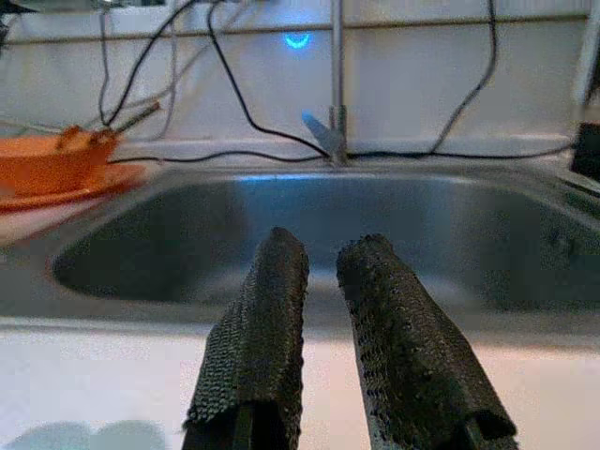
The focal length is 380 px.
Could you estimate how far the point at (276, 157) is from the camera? approx. 23.8 in
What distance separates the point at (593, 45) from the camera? approx. 17.4 in
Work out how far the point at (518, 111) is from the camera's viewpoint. approx. 22.1 in
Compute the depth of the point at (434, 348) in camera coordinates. approx. 2.4 in
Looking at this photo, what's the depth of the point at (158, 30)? approx. 21.7 in
